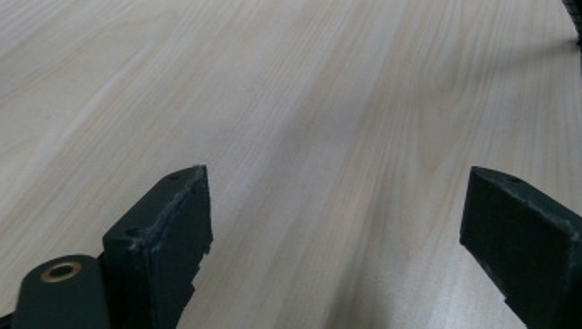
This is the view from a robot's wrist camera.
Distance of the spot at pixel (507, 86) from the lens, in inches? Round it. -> 8in
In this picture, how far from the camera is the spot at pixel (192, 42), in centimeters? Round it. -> 20cm
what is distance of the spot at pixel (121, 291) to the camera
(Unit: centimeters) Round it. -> 7cm
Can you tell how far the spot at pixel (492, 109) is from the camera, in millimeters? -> 182mm
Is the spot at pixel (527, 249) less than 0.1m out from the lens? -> yes
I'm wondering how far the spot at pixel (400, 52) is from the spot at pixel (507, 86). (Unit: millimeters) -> 60mm
